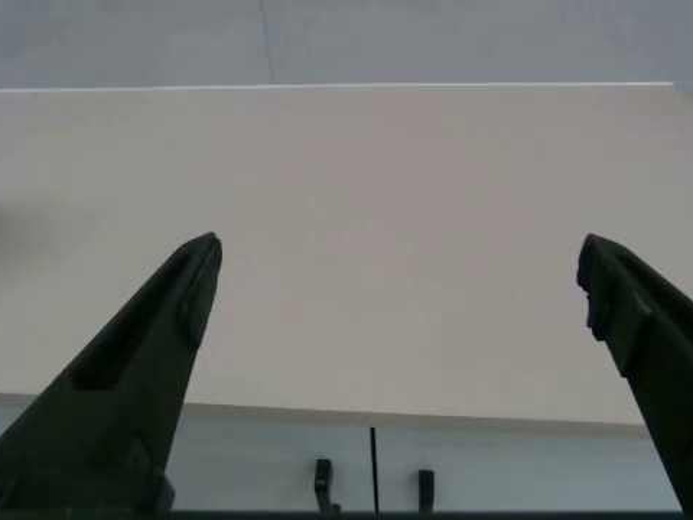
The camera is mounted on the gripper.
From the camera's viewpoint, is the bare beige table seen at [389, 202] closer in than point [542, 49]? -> Yes
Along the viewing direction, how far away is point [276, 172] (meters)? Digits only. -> 0.544
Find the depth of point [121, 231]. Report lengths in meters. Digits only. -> 0.489
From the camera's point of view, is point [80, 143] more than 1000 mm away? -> No
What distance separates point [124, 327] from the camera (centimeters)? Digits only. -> 8.7
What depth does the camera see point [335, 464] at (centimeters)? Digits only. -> 38.8
